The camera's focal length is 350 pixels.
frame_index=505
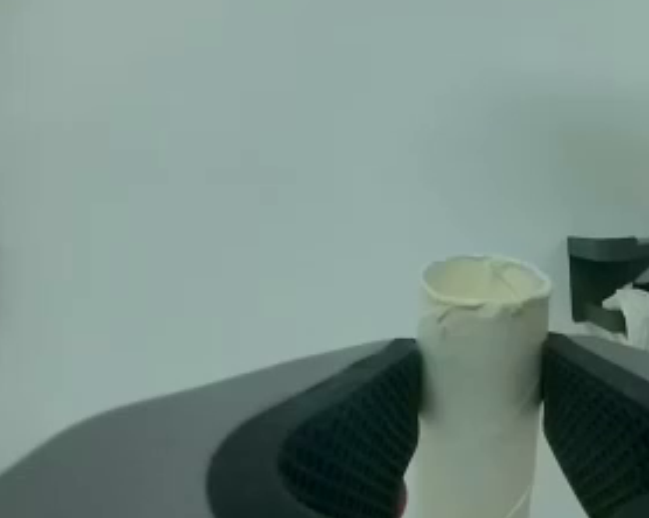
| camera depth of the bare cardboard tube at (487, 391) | 10 cm |
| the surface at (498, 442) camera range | 11 cm |
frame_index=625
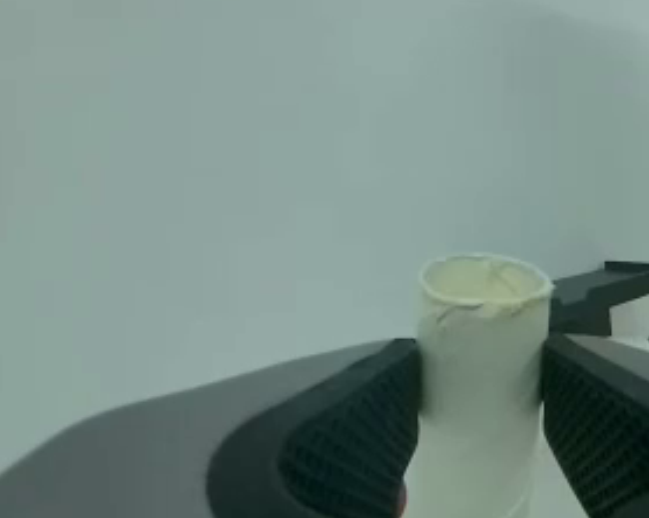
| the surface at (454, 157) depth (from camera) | 30 cm |
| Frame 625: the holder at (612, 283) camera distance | 22 cm |
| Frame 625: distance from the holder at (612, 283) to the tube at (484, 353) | 22 cm |
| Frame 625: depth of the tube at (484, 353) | 10 cm |
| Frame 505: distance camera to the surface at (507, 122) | 32 cm |
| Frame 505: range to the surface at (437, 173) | 36 cm |
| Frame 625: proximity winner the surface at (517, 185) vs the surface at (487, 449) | the surface at (487, 449) |
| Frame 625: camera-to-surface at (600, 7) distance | 27 cm |
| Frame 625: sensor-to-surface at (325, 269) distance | 31 cm |
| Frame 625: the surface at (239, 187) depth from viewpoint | 31 cm |
